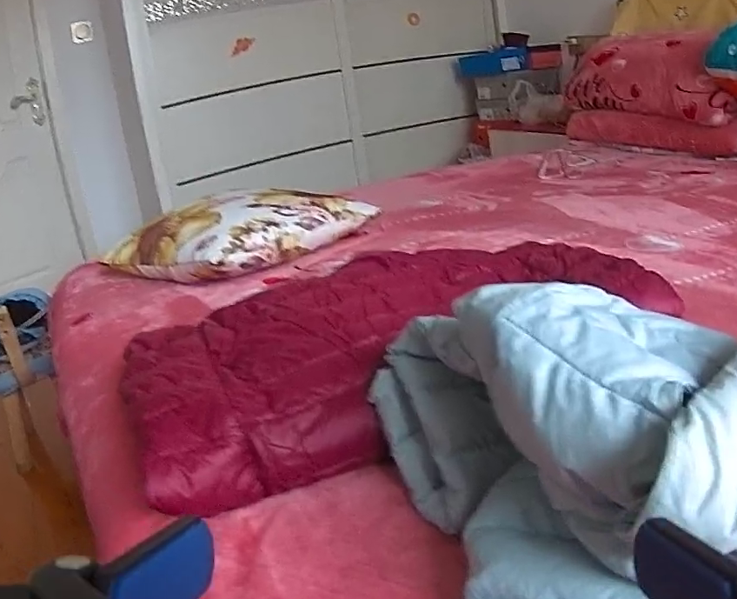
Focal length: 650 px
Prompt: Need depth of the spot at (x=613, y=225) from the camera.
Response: 96.4 centimetres.

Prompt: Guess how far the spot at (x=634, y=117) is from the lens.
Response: 167.2 centimetres.

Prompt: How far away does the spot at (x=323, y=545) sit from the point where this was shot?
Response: 39.9 centimetres.

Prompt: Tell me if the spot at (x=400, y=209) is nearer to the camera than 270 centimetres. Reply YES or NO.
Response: YES.

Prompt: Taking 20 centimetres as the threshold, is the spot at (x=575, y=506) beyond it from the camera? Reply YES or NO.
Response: YES.

